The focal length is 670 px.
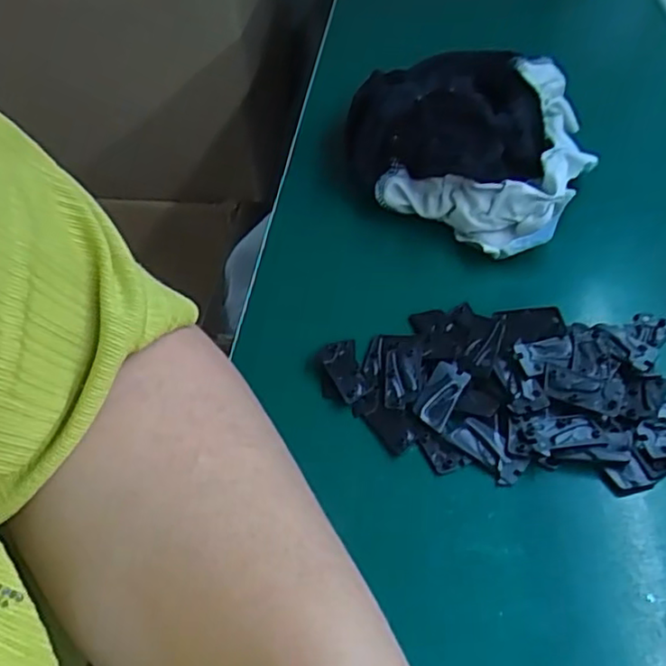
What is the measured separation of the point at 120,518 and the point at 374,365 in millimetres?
154

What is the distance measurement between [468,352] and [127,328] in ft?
0.537

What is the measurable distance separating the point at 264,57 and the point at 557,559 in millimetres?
772

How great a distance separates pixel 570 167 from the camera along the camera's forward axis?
1.222 feet

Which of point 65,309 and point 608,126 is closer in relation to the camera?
point 65,309

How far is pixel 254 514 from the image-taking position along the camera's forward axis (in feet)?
0.669

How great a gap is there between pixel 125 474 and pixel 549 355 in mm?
197

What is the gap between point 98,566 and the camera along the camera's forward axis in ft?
0.688

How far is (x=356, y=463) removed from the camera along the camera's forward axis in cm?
29.5

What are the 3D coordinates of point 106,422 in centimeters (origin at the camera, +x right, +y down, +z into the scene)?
(-7.7, 3.0, 22.7)

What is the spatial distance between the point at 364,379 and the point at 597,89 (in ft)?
1.751

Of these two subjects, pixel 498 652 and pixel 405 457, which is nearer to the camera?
pixel 498 652

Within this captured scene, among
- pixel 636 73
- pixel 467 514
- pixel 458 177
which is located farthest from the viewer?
pixel 636 73

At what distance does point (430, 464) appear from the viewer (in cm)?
29.1

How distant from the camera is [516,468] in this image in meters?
0.284

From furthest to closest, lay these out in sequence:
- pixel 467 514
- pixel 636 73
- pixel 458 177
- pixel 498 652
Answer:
pixel 636 73, pixel 458 177, pixel 467 514, pixel 498 652

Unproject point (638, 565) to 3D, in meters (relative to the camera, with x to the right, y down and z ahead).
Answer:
(0.118, 0.090, 0.258)

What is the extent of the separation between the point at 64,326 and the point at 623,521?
226 millimetres

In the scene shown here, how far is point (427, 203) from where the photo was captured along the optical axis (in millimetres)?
382

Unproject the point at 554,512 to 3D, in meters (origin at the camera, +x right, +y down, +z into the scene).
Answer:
(0.091, 0.074, 0.275)

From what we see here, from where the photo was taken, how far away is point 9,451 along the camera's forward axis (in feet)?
0.644

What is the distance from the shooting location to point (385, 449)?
29.7 centimetres

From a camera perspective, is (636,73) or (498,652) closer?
(498,652)
